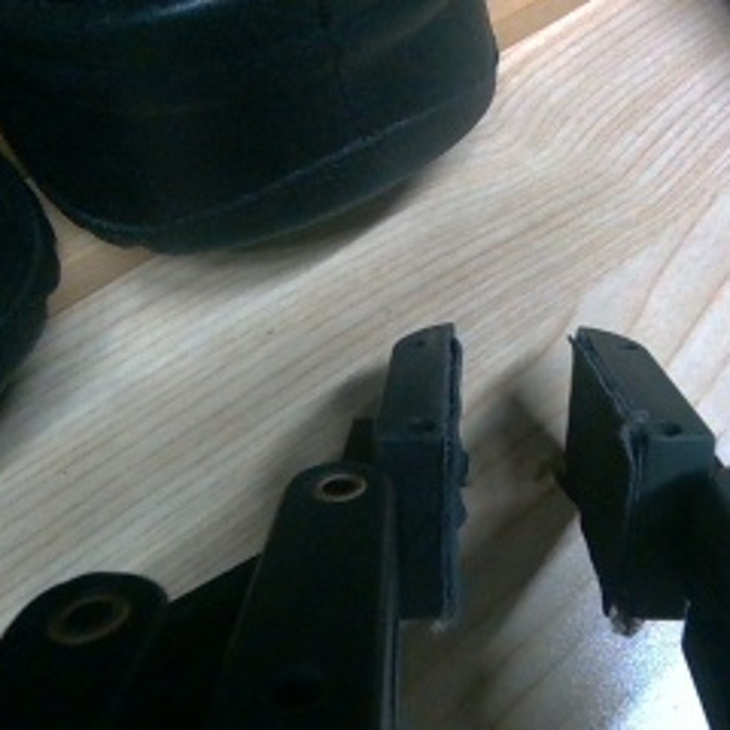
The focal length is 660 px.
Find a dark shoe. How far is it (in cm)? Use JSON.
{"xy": [208, 120], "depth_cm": 8.5}
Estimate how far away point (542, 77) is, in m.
0.146
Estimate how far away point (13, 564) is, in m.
0.099
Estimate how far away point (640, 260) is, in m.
0.128
